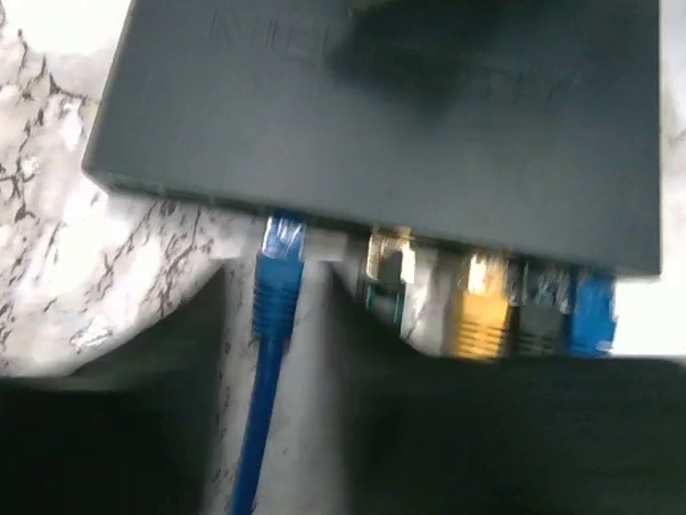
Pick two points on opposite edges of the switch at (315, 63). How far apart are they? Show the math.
Physical span ~ 15.7 cm
Endpoints: (123, 31), (657, 121)
Span in the image = sqrt((657 - 123)**2 + (121 - 31)**2) = 542 px
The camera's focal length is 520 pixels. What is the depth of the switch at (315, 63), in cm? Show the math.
Depth = focal length * physical span / span in the image = 520 * 15.7 / 542 = 15.1 cm
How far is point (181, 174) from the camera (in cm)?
13.7
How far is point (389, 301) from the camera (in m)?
0.14
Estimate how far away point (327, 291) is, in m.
0.16
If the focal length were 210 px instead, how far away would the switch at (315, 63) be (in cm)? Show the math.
Depth = focal length * physical span / span in the image = 210 * 15.7 / 542 = 6.1 cm
